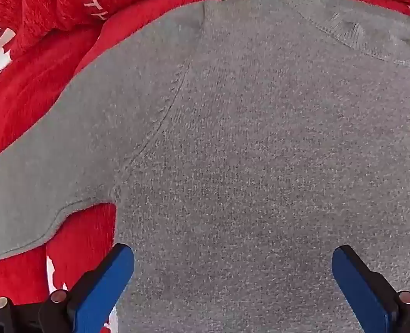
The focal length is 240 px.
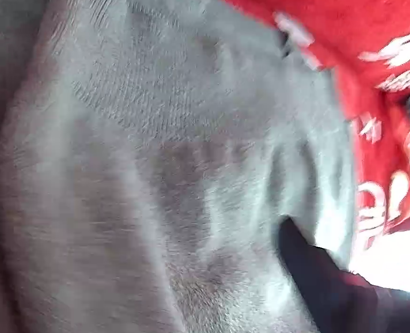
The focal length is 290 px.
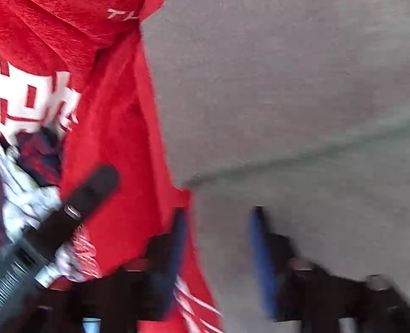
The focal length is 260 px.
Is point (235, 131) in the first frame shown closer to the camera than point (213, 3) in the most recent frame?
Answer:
no
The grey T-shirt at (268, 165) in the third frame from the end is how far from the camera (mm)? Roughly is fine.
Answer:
roughly 184 mm
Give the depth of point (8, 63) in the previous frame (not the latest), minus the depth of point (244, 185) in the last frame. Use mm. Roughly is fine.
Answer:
-40 mm
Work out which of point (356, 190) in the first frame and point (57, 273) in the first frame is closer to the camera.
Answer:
point (356, 190) in the first frame
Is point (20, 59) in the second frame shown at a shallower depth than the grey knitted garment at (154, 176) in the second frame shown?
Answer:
yes
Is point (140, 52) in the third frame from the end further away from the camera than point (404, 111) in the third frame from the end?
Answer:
yes
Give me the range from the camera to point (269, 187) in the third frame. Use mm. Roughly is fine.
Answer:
roughly 127 mm
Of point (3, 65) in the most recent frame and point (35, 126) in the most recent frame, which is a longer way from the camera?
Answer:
point (35, 126) in the most recent frame
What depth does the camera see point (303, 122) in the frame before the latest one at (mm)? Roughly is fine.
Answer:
roughly 289 mm
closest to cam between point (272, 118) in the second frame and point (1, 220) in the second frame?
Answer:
point (1, 220) in the second frame
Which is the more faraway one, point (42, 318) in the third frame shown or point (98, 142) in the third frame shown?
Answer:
point (98, 142) in the third frame shown
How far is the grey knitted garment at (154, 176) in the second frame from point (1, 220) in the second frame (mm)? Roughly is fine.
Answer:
roughly 82 mm
